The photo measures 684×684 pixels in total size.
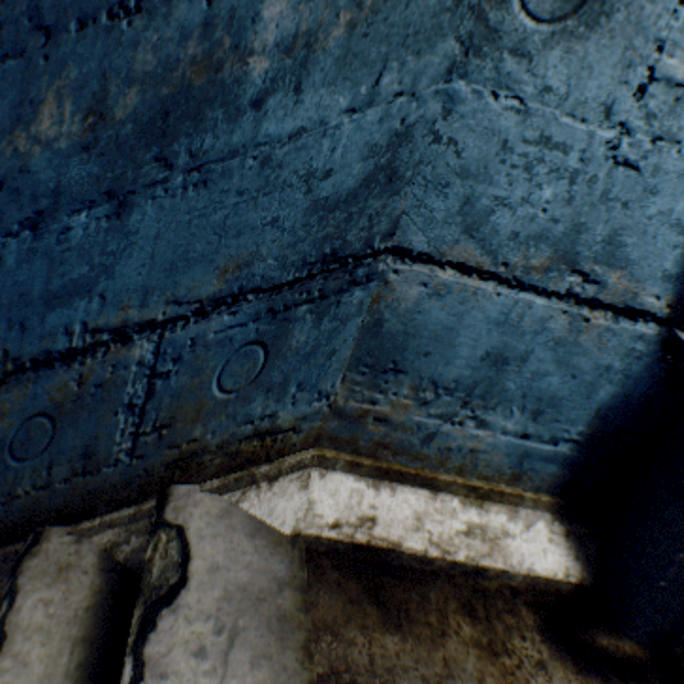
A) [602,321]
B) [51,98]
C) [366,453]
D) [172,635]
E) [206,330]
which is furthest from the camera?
[366,453]

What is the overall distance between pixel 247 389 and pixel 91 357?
1.00ft

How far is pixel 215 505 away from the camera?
4.12 ft

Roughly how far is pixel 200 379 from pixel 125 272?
10.2 inches

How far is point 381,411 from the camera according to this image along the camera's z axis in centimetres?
126

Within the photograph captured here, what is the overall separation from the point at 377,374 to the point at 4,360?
71 centimetres

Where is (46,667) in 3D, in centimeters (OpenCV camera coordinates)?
(-51, 54, 106)

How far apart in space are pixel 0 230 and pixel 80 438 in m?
0.45

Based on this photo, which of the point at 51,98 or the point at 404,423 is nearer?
the point at 51,98

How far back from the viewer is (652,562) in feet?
4.36

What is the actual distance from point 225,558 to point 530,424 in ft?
2.18

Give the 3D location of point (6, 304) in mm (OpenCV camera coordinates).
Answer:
(-608, -69, 1036)

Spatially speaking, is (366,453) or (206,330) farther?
(366,453)

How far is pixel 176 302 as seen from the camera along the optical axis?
1080mm

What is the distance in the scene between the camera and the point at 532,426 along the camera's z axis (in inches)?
52.3

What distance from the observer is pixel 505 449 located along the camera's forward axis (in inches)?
53.1

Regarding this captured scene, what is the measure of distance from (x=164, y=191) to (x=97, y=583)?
788 mm

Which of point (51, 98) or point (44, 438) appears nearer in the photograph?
point (51, 98)

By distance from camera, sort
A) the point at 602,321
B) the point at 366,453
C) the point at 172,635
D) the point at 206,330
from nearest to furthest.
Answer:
the point at 172,635 < the point at 206,330 < the point at 602,321 < the point at 366,453

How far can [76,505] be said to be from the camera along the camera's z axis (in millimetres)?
1278

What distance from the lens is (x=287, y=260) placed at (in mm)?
1069

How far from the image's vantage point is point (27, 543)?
127 centimetres

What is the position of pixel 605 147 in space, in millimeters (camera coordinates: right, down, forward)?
(448, -338, 1046)
